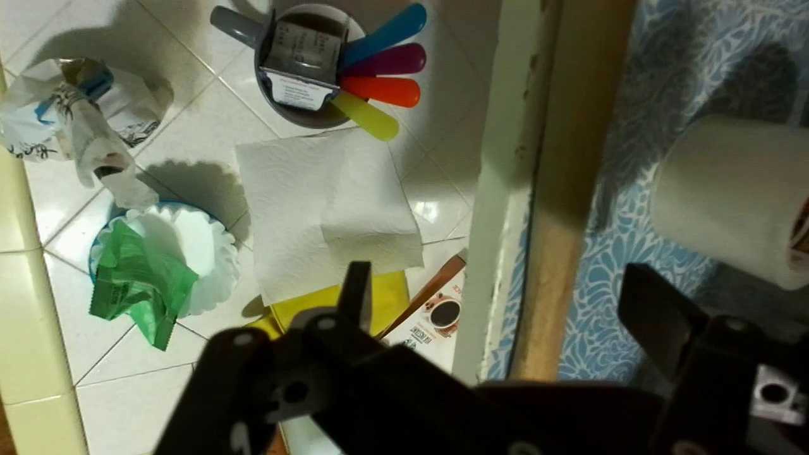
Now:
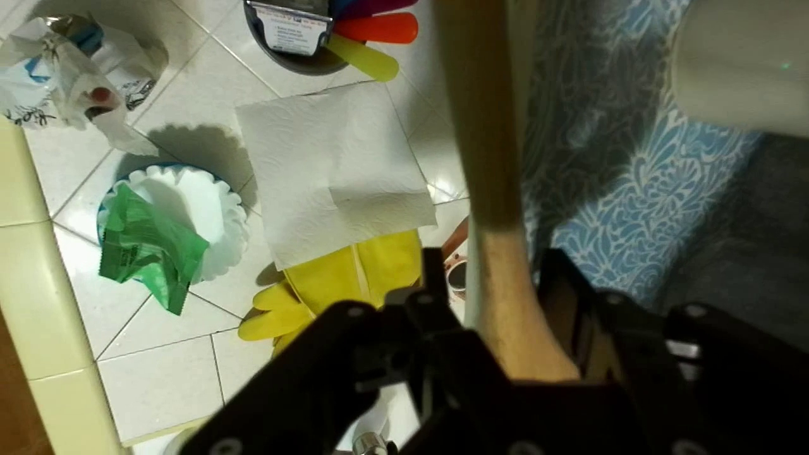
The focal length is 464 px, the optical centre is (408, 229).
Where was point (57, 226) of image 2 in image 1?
[47, 254]
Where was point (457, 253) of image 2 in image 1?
[442, 292]
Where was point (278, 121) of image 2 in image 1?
[276, 161]
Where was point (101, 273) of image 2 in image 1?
[91, 311]
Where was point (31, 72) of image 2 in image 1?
[40, 116]
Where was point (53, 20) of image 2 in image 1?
[64, 62]
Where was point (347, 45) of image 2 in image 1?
[350, 101]
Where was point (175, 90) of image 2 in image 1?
[177, 127]
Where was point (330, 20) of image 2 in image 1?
[337, 87]
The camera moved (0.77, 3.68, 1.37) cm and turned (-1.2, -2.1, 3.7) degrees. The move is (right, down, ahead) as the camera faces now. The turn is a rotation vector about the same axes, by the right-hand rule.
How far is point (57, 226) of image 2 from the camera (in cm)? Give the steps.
Match in image 1: (47, 254)
Lens distortion: small
With the camera's turn undone = (47, 254) rotated by (1.2, 2.1, -3.7) degrees = (76, 266)
Disparity in y = 266 - 226 = 40 px
Pixels from centre = 266 - 229 = 37 px
Depth = (focal length * move down - pixels from centre * move ahead) / disparity = (464 * 3.68 - 37 * 1.37) / 40 = (1707.52 - 50.69) / 40 = 1656.83 / 40 = 41.4 cm
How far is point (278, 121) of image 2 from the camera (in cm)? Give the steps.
Match in image 1: (276, 161)
Lens distortion: small
With the camera's turn undone = (276, 161) rotated by (1.2, 2.1, -3.7) degrees = (289, 160)
Disparity in y = 160 - 121 = 39 px
Pixels from centre = 160 - 229 = -69 px
Depth = (focal length * move down - pixels from centre * move ahead) / disparity = (464 * 3.68 - (-69) * 1.37) / 39 = (1707.52 - (-94.53)) / 39 = 1802.05 / 39 = 46.2 cm
